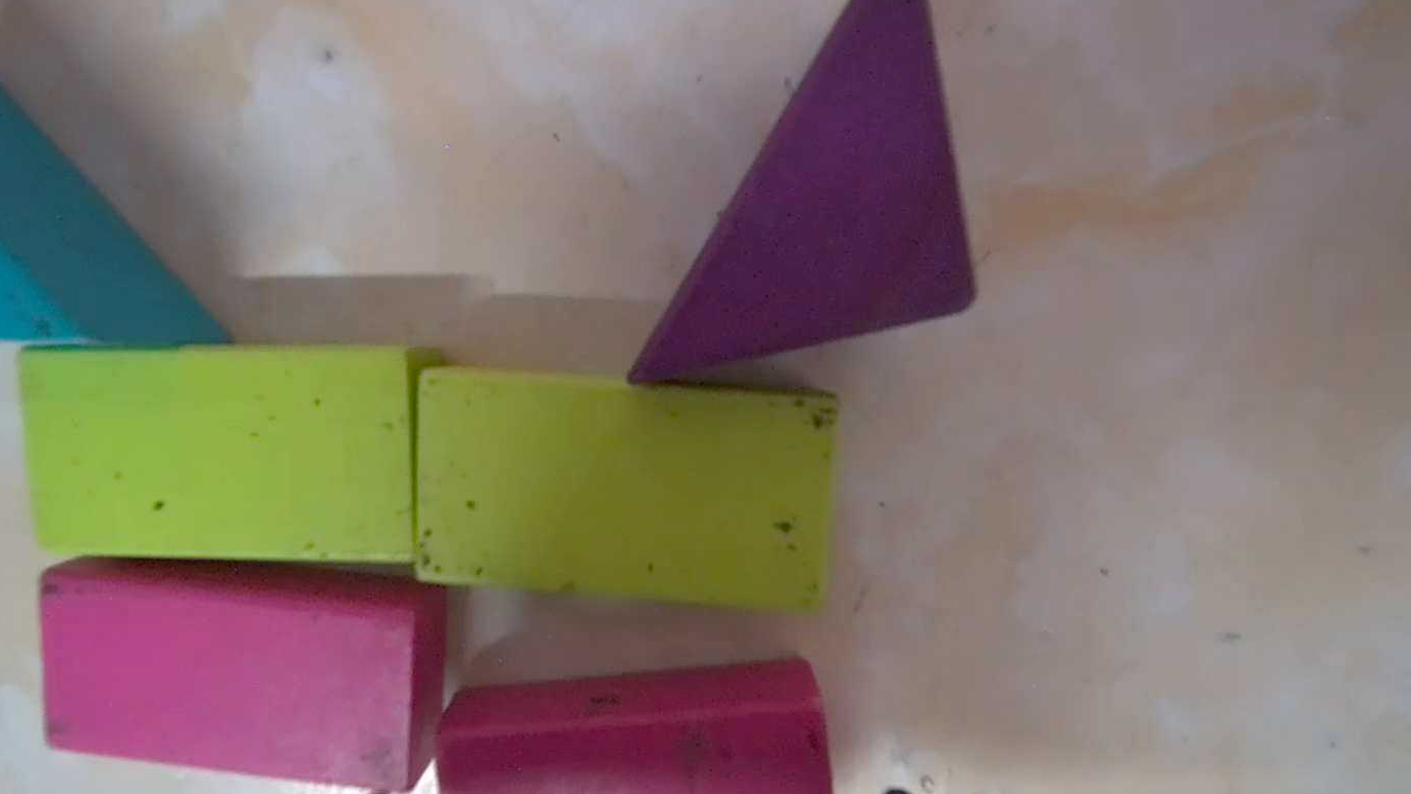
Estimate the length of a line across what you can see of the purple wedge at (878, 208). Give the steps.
Actual size ~ 2.7 cm
Opposite edges: (764, 141), (971, 263)
Size in pixels = sqrt((971 - 764)**2 + (263 - 141)**2) = 240 px
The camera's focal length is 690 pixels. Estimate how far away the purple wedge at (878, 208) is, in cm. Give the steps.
Depth = focal length * actual size / size in pixels = 690 * 2.7 / 240 = 7.8 cm
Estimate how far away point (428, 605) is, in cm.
10.9
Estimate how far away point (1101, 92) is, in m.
0.102
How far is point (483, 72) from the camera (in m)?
0.107
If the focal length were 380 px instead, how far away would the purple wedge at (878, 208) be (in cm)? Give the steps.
Depth = focal length * actual size / size in pixels = 380 * 2.7 / 240 = 4.3 cm
